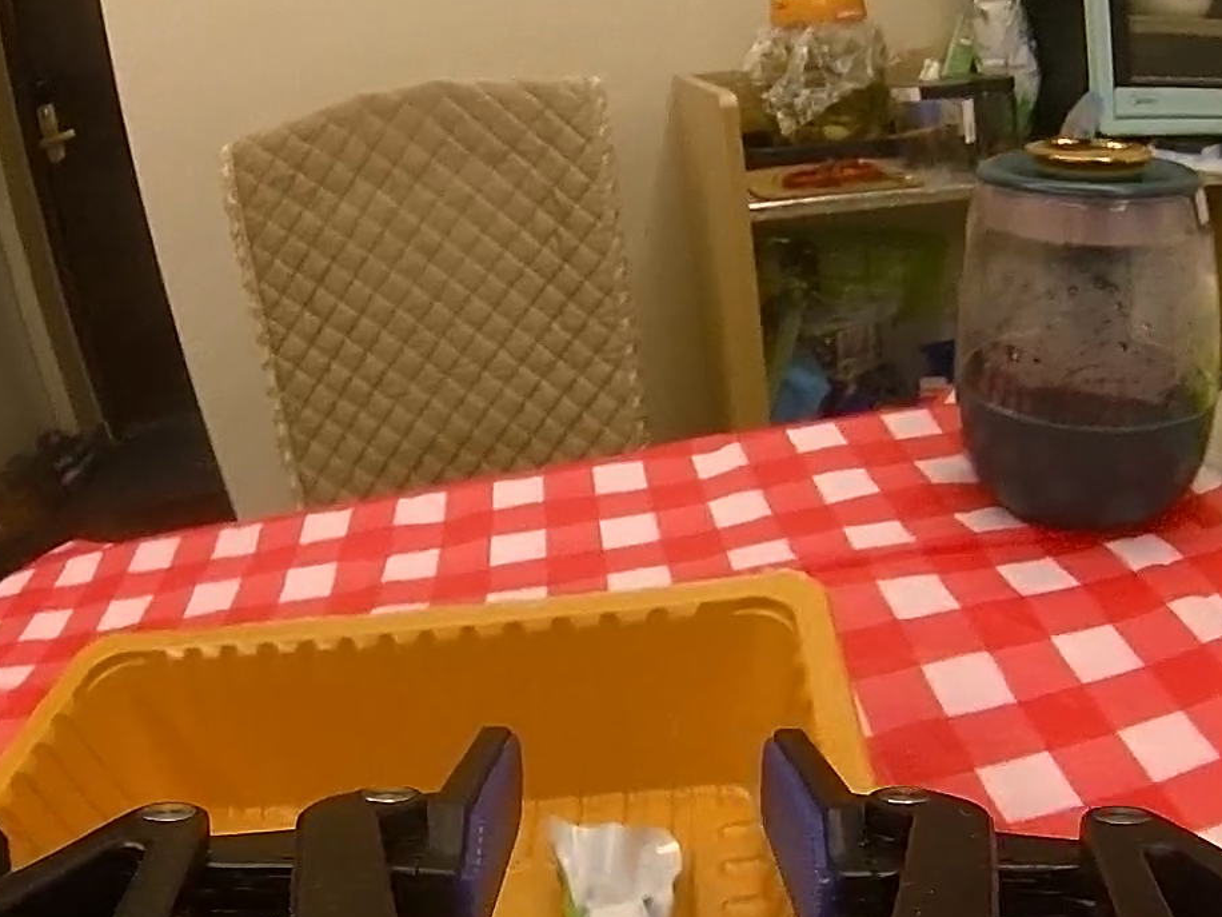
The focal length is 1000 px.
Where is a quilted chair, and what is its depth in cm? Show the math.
Position in the image: (436, 270)
Opposite edges: (252, 316), (625, 251)
Size in pixels = √((625 − 252)² + (316 − 251)²) = 379 px
True size ≈ 42.6 cm
Depth = focal length × true size ÷ size in pixels = 1000 × 42.6 ÷ 379 = 112.4 cm
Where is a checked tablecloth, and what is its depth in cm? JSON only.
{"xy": [1069, 657], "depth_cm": 35.4}
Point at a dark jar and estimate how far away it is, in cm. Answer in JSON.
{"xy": [1086, 335], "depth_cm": 38.1}
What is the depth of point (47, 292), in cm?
270.9
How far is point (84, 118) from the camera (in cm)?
256.1
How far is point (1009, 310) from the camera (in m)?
0.399
